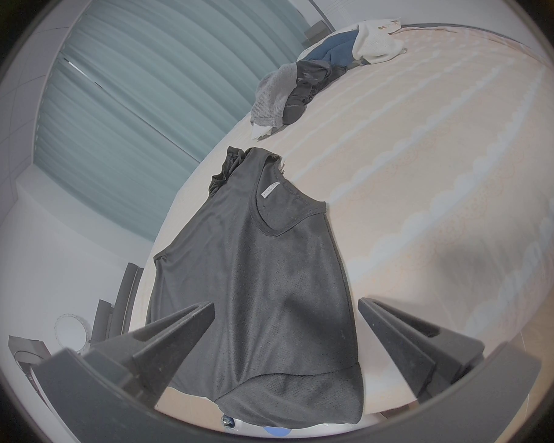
Could you estimate how far the spot at pixel (155, 214) is from the camera?

Approx. 184.2 cm.

Judging from the image, how far is the spot at pixel (279, 107) from the spot at pixel (285, 367)?

Approx. 42.5 cm.

I'd like the distance from the camera to the spot at pixel (323, 171).

Approx. 18.4 cm.

I need the actual distance from the spot at pixel (177, 162) to the spot at pixel (323, 171), not the on-screen one.

Approx. 178.6 cm.

How far is the spot at pixel (267, 289) from me, looking through this camera?

Approx. 14.6 cm.

What's the distance to the spot at pixel (177, 162) from the camera position?

Approx. 146.3 cm.

Determine whether the spot at pixel (285, 367) is positioned farther from the camera than the spot at pixel (152, 212). Yes or no?

No.

